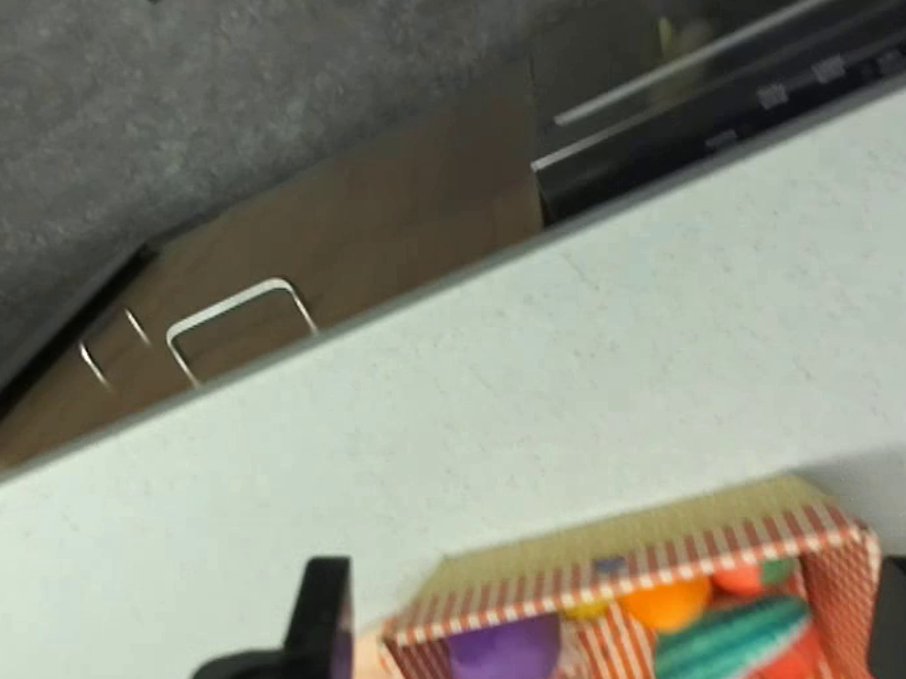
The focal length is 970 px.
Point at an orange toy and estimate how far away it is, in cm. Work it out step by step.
Location: (666, 607)
Opposite edges: (631, 616), (710, 599)
Size in the image = √((710 − 631)² + (616 − 599)²) = 81 px
Real size ≈ 4.7 cm
Distance = focal length × real size ÷ size in the image = 970 × 4.7 ÷ 81 = 56.3 cm
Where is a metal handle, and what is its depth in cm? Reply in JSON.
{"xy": [191, 321], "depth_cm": 73.6}
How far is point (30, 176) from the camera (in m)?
1.475
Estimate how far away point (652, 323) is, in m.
0.536
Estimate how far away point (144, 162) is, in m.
1.439
